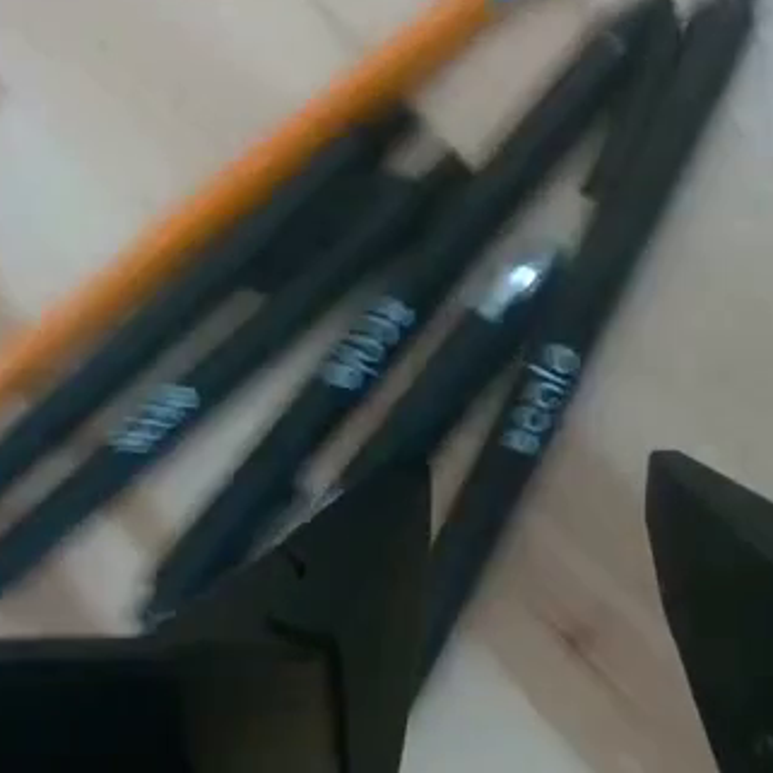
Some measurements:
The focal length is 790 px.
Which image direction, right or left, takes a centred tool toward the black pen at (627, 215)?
right
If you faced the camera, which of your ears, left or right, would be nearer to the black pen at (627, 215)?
left
